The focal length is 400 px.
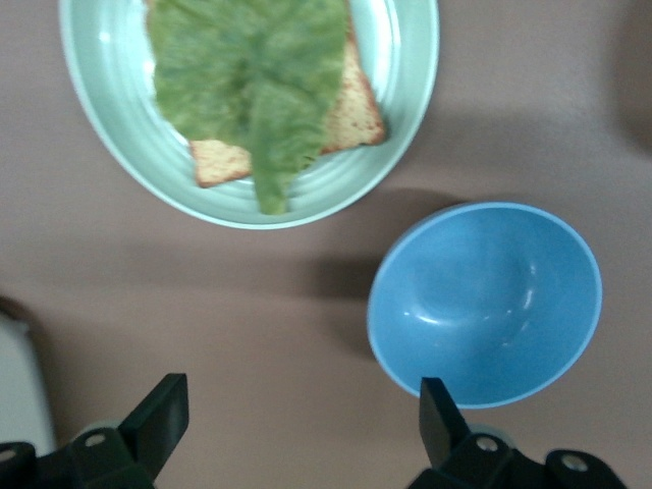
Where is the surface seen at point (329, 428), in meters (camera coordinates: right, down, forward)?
(0.000, 0.150, 0.329)

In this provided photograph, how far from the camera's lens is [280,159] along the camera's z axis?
0.219m

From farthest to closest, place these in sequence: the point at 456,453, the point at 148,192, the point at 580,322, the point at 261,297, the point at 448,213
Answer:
1. the point at 261,297
2. the point at 148,192
3. the point at 580,322
4. the point at 448,213
5. the point at 456,453

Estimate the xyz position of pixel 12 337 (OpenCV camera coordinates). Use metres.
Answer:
(-0.225, 0.063, 0.278)

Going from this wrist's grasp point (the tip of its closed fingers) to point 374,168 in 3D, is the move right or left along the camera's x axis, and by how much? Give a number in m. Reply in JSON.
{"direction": "right", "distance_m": 0.037}

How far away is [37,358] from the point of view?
304 mm

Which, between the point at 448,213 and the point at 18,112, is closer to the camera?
the point at 448,213

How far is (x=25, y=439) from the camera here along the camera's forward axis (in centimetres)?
28.7

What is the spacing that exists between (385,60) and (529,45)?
3.40 inches

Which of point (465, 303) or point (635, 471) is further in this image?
point (635, 471)

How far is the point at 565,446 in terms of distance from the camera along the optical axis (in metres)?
0.333

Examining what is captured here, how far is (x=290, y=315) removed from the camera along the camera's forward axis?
0.293 m

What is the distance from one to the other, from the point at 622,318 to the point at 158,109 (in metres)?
0.354

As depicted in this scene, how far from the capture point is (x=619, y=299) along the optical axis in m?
0.286

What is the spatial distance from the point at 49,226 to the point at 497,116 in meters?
0.309

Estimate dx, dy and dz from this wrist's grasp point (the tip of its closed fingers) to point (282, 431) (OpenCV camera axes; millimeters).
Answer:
(-29, 91, 166)

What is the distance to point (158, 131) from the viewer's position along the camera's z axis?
0.240 meters

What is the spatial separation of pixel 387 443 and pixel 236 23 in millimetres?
326

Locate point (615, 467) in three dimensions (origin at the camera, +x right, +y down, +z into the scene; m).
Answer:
(0.247, 0.188, 0.339)

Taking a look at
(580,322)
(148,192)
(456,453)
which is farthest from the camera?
(148,192)

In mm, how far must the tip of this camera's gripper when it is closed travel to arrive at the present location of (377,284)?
83

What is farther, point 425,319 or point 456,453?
point 425,319

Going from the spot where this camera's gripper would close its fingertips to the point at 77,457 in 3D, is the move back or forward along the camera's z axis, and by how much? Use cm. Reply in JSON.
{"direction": "back", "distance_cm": 6.7}

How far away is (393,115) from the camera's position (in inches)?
9.10

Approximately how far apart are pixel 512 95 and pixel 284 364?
245mm

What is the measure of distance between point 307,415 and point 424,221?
198mm

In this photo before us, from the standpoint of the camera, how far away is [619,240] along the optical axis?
27.1cm
